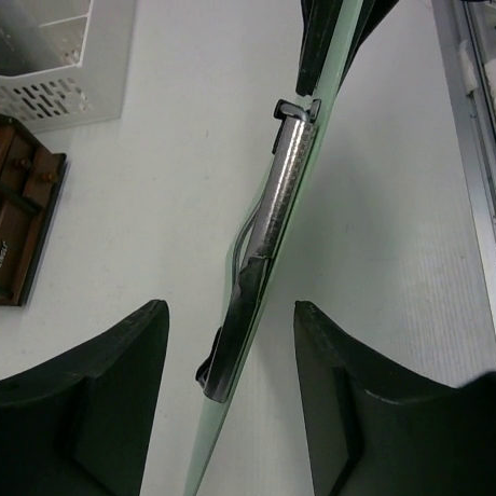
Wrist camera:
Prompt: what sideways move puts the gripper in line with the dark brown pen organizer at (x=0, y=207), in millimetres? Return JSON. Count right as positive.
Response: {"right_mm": -266}

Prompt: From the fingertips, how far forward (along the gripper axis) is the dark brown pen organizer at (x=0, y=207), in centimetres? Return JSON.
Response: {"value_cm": 26}

